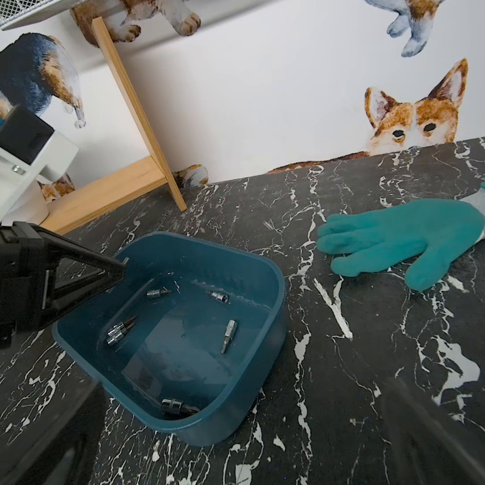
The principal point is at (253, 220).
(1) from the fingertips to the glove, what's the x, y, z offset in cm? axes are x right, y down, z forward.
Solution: (21.0, -4.6, 23.2)
